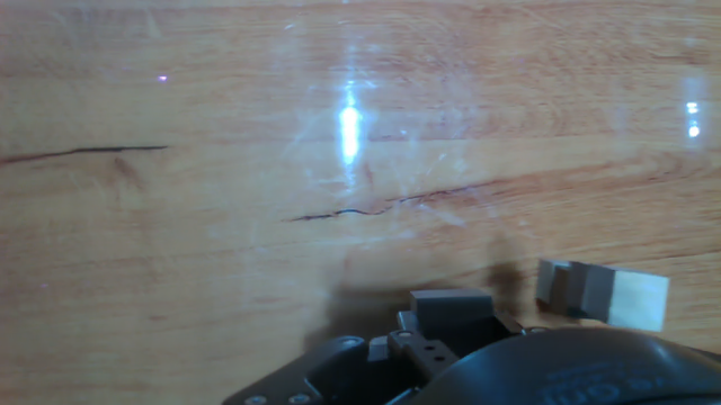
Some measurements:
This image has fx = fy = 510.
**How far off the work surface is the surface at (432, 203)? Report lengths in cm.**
It's 0.0 cm up.

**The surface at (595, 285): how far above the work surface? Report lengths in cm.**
It's 9.8 cm up.

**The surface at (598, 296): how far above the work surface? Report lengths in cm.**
Its height is 10.3 cm.

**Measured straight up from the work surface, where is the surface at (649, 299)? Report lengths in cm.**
It's 11.7 cm up.

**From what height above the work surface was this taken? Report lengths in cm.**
The camera is at 38.6 cm.

